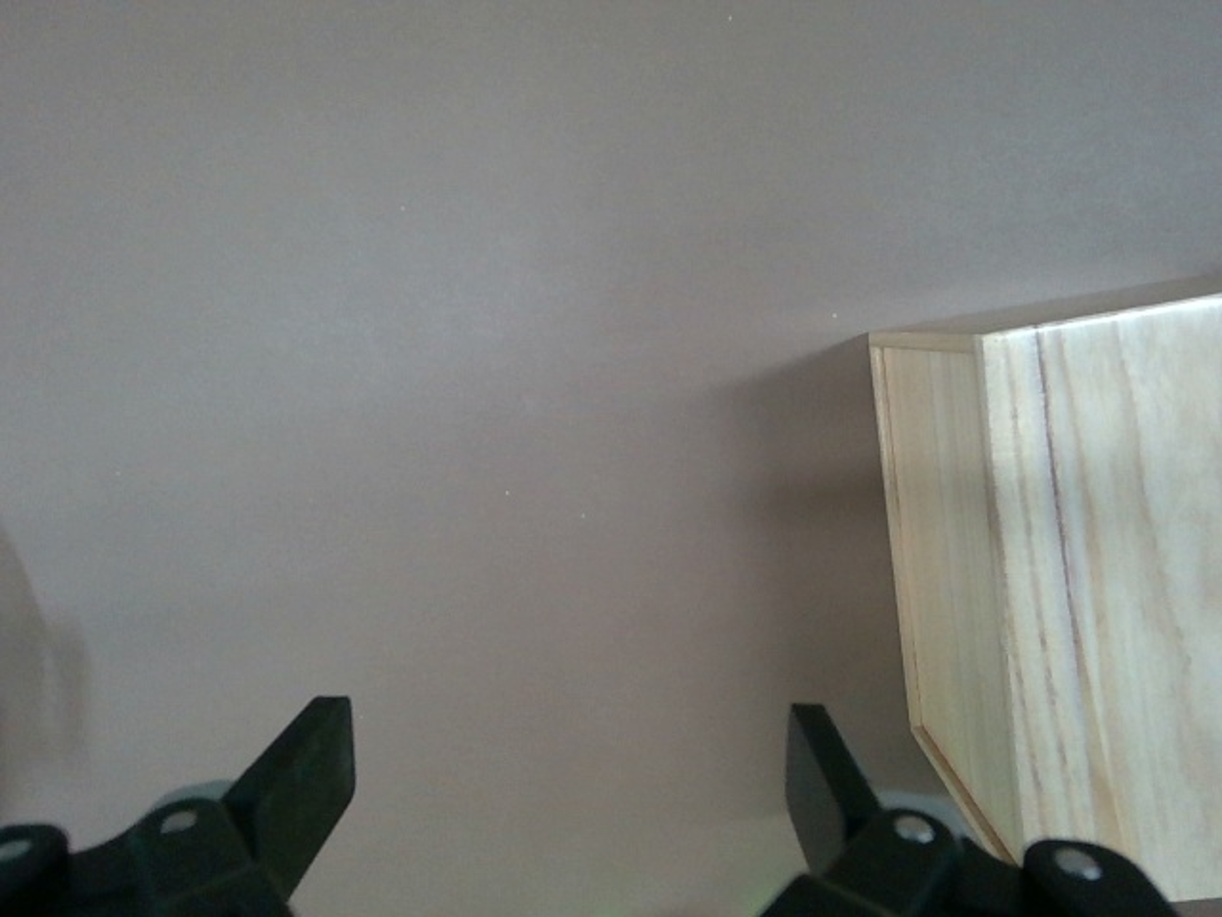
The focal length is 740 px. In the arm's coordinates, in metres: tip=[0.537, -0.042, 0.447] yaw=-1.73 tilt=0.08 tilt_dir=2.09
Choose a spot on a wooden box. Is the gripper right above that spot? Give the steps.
Wooden box: pixel (1054, 447)
Spot straight below the gripper: (638, 466)
Offset right in the picture ≈ 0.224 m
Offset up in the picture ≈ 0.037 m
Picture right, in the arm's axes = (cos(yaw), sin(yaw)) = (cos(-1.73), sin(-1.73)) = (-0.159, -0.987)
Picture up, in the arm's axes = (-sin(yaw), cos(yaw)) = (0.987, -0.159)
Move = offset right * picture right + offset up * picture up = 0.224 * (-0.159, -0.987) + 0.037 * (0.987, -0.159) = (0.001, -0.227) m
Goal = tip + move = (0.537, -0.042) + (0.001, -0.227) = (0.538, -0.269) m
Length of the move = sqrt(0.001^2 + (-0.227)^2) = 0.227 m
Lined up (within 0.02 m)? 0.227 >= 0.02, so no
